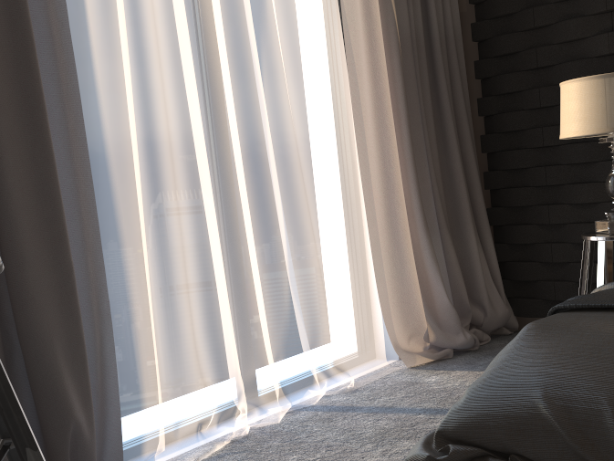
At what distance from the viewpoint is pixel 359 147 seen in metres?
3.71

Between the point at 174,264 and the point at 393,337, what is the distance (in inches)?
53.4

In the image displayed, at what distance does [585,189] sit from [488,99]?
75 cm

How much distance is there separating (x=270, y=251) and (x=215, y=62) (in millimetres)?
766

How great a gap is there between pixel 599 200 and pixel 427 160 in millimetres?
868

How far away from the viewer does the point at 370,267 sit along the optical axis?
3789 millimetres

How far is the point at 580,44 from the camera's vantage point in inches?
151

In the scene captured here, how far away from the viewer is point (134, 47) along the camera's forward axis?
112 inches

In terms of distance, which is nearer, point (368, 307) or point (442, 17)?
point (368, 307)

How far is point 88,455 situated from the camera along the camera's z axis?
2308 millimetres

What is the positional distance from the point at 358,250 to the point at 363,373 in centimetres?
58

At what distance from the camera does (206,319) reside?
9.83ft

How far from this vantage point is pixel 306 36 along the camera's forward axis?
11.6ft

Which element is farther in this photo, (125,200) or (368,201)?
(368,201)

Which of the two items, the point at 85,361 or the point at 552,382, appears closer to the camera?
the point at 552,382

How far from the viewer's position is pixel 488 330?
163 inches

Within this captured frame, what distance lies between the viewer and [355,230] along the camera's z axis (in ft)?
12.2

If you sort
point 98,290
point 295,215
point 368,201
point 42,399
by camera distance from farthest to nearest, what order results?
point 368,201 > point 295,215 > point 98,290 > point 42,399

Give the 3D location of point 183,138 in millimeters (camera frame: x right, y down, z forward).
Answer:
(-436, -329, 2934)

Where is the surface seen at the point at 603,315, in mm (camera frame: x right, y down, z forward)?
(668, 191, 1756)

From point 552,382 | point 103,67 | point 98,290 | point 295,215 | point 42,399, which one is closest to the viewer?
point 552,382

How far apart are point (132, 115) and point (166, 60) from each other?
0.29 meters

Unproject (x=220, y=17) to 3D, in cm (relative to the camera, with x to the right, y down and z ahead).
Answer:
(-32, -79, 304)
